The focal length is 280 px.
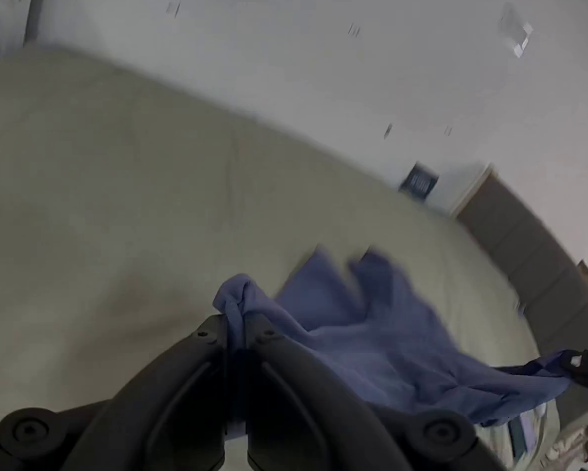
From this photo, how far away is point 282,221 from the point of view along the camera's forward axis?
1.710ft

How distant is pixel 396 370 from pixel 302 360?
39.0 centimetres

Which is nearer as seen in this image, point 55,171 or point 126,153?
point 55,171

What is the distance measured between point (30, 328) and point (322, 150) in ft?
3.286

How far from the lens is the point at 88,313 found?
22.4cm

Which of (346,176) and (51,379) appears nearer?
(51,379)

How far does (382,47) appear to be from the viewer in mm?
897

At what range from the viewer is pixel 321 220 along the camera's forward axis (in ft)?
1.987

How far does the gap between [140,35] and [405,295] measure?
3.854ft

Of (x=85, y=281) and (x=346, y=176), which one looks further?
(x=346, y=176)

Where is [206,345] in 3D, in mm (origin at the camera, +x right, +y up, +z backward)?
(-27, -36, -86)

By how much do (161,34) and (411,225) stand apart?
1.115 m

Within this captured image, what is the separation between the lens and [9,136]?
0.275m

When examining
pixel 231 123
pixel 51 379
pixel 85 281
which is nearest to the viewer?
pixel 51 379

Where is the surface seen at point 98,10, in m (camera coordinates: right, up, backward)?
(-0.720, 0.859, -0.659)

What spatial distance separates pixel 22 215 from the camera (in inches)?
9.12

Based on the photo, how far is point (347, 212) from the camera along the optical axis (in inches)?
27.58

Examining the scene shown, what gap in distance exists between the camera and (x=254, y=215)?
0.490 m

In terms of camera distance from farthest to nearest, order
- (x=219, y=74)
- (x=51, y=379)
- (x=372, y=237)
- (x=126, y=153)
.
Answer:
(x=219, y=74), (x=372, y=237), (x=126, y=153), (x=51, y=379)

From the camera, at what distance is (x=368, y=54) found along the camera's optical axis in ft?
2.994

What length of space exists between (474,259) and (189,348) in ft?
3.914

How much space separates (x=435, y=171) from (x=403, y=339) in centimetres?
107.4

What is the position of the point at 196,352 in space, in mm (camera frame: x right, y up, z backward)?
(-29, -38, -81)
